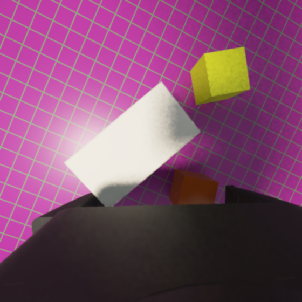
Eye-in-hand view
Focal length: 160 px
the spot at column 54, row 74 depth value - 13.7 cm
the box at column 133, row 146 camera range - 9.7 cm
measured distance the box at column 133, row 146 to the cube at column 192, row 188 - 6.1 cm
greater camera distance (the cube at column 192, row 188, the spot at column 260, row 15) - the spot at column 260, row 15
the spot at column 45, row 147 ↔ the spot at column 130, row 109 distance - 9.5 cm
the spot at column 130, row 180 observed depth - 9.9 cm
